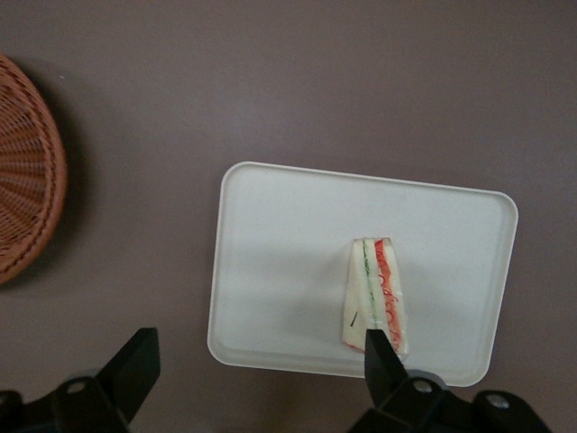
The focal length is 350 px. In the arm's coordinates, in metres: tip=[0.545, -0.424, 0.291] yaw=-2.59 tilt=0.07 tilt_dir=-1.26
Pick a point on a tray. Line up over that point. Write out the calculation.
Tray: at (271, 262)
Going straight down, the gripper lands at: (276, 241)
Gap right in the picture: about -0.007 m
Gap up in the picture: about -0.026 m
Picture right, in the arm's axes = (cos(yaw), sin(yaw)) = (cos(-2.59), sin(-2.59)) = (-0.852, -0.524)
Picture up, in the arm's axes = (-sin(yaw), cos(yaw)) = (0.524, -0.852)
Move = gap right * picture right + gap up * picture up = -0.007 * (-0.852, -0.524) + (-0.026) * (0.524, -0.852) = (-0.008, 0.026) m
Target = tip + move = (0.545, -0.424) + (-0.008, 0.026) = (0.537, -0.398) m
Length of the move = sqrt((-0.008)^2 + 0.026^2) = 0.027 m
Already lined up (within 0.02 m)? 0.027 >= 0.02, so no
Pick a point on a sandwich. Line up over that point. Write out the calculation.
Sandwich: at (378, 299)
Going straight down, the gripper lands at: (276, 241)
Gap right in the picture: about 0.113 m
Gap up in the picture: about -0.058 m
Picture right, in the arm's axes = (cos(yaw), sin(yaw)) = (cos(-2.59), sin(-2.59)) = (-0.852, -0.524)
Picture up, in the arm's axes = (-sin(yaw), cos(yaw)) = (0.524, -0.852)
Move = gap right * picture right + gap up * picture up = 0.113 * (-0.852, -0.524) + (-0.058) * (0.524, -0.852) = (-0.127, -0.010) m
Target = tip + move = (0.545, -0.424) + (-0.127, -0.010) = (0.418, -0.434) m
Length of the move = sqrt((-0.127)^2 + (-0.010)^2) = 0.127 m
Already lined up (within 0.02 m)? 0.127 >= 0.02, so no
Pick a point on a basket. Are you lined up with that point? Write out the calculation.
Basket: at (22, 172)
Going straight down, the gripper lands at: (276, 241)
Gap right in the picture: about -0.302 m
Gap up in the picture: about 0.091 m
Picture right, in the arm's axes = (cos(yaw), sin(yaw)) = (cos(-2.59), sin(-2.59)) = (-0.852, -0.524)
Picture up, in the arm's axes = (-sin(yaw), cos(yaw)) = (0.524, -0.852)
Move = gap right * picture right + gap up * picture up = -0.302 * (-0.852, -0.524) + 0.091 * (0.524, -0.852) = (0.305, 0.081) m
Target = tip + move = (0.545, -0.424) + (0.305, 0.081) = (0.850, -0.343) m
Length of the move = sqrt(0.305^2 + 0.081^2) = 0.316 m
Lined up (within 0.02 m)? 0.316 >= 0.02, so no
